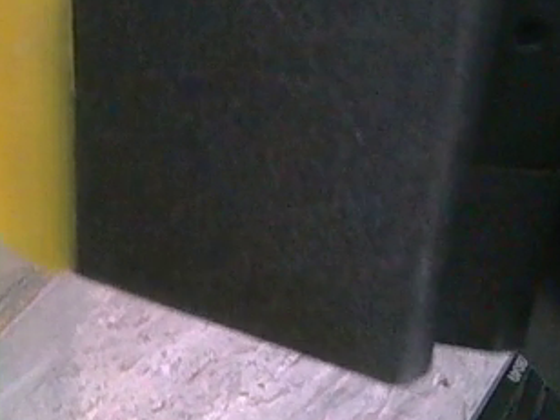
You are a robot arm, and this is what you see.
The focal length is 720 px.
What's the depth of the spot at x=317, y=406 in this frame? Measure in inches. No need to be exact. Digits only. 8
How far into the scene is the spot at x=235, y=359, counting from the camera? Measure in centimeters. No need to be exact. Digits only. 16
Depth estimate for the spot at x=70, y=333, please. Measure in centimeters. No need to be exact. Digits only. 12
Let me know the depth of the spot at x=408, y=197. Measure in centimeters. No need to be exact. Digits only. 6
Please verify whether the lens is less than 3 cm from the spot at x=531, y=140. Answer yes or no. no
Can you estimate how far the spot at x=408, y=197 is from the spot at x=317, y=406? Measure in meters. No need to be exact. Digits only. 0.16
